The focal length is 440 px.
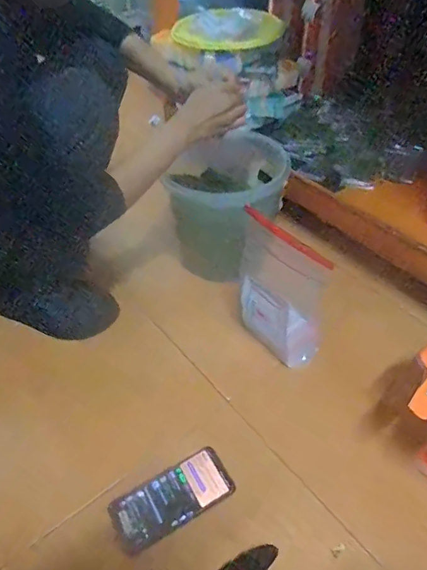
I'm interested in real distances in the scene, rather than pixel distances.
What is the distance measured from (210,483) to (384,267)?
555 millimetres

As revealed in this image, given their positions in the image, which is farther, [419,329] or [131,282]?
[131,282]

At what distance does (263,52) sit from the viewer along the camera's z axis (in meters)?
1.061

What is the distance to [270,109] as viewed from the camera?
3.681ft

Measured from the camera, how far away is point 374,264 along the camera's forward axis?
928mm

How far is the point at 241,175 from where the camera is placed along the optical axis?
0.945 m

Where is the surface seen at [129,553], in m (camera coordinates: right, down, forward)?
(-0.116, 0.371, 0.608)

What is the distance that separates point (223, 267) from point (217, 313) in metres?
0.106

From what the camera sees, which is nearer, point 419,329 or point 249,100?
point 419,329

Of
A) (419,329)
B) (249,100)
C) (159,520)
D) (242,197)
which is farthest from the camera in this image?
(249,100)

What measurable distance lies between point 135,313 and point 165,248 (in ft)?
0.547

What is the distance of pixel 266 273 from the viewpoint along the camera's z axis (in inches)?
39.24

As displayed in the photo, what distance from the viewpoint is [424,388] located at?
57.8 centimetres

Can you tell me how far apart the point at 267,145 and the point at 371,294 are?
0.379 metres

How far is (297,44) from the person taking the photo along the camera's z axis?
1.223 metres

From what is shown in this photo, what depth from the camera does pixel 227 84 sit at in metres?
0.766

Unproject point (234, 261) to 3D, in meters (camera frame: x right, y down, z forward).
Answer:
(0.048, -0.053, 1.003)

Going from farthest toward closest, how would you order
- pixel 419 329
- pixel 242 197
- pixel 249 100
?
pixel 249 100, pixel 242 197, pixel 419 329

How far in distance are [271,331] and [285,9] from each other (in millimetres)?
878

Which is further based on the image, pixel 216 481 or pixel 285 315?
pixel 285 315

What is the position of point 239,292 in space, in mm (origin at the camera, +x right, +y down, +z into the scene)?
(58, 16, 1011)

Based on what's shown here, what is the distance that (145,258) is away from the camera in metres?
0.999

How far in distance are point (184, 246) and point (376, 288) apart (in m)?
0.421
